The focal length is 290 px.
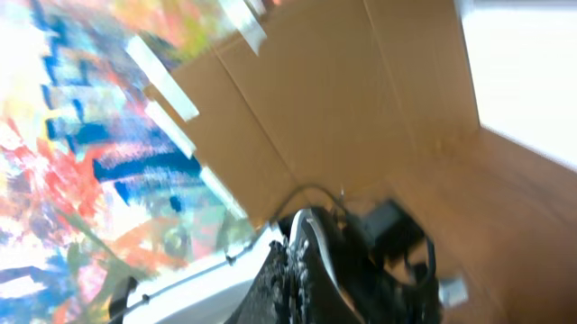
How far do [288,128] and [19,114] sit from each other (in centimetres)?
70.9

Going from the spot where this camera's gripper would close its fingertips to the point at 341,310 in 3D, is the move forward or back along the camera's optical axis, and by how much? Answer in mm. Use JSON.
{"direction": "back", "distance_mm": 40}

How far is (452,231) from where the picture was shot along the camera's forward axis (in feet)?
2.292

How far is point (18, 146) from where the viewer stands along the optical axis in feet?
2.582

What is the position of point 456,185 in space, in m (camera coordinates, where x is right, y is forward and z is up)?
(0.464, 0.790, -0.069)

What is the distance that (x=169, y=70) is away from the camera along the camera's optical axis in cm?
72.3

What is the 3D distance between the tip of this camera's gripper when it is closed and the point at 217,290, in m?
0.221

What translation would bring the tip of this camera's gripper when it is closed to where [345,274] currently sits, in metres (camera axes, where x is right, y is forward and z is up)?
(0.065, 0.220, -0.089)

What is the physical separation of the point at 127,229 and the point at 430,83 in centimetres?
103.9

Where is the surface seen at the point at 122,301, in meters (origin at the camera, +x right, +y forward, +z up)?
(-0.170, 0.300, -0.147)

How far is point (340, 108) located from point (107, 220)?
0.804m

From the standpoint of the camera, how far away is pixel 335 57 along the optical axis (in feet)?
2.470

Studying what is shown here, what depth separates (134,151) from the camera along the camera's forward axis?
2.780 feet

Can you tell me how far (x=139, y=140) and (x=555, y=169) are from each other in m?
1.076

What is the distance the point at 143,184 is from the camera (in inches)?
35.22

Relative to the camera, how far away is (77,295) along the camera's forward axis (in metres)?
1.028

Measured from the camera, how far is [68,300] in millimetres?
1030

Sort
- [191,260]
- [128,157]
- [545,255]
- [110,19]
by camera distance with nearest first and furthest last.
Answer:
[545,255]
[110,19]
[128,157]
[191,260]

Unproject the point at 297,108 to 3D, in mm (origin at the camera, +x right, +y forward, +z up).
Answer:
(31, 810, 144)

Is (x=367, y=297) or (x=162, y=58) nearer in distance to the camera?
(x=367, y=297)

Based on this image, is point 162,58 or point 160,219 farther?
point 160,219

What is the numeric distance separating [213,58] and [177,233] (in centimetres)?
60.3

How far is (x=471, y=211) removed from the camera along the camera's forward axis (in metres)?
0.712

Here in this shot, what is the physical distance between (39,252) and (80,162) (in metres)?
0.370

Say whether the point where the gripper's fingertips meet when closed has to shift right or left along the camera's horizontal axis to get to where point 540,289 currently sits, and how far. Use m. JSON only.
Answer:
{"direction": "right", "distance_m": 0.467}

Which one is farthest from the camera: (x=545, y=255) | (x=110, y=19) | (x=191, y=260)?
(x=191, y=260)

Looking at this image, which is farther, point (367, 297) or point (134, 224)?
point (134, 224)
